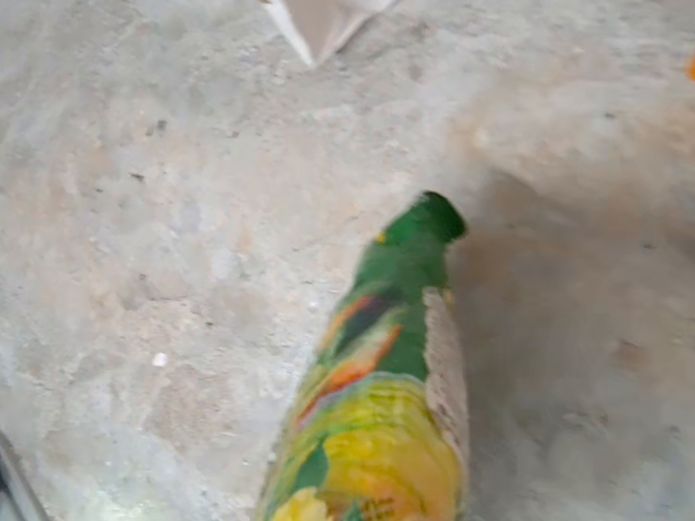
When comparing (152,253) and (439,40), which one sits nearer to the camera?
(439,40)

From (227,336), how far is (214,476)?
59 mm

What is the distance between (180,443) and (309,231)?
114 mm

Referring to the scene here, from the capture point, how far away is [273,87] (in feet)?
0.876

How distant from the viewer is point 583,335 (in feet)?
0.632

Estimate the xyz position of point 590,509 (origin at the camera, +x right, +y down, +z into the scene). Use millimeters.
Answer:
(70, 69, 188)

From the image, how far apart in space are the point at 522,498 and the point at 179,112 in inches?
8.38

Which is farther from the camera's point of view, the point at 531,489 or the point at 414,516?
the point at 531,489

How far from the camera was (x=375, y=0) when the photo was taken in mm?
240

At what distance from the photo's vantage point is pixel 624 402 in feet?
0.607

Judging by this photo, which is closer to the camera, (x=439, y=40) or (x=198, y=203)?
(x=439, y=40)

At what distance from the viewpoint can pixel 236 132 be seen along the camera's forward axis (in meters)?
0.277

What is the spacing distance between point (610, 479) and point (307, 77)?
0.171m

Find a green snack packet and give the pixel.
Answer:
[358,480]

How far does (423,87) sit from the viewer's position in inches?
8.96

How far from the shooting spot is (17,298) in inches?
14.69

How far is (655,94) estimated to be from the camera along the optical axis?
0.187 metres

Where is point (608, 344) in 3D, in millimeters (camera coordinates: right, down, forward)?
(74, 24, 189)
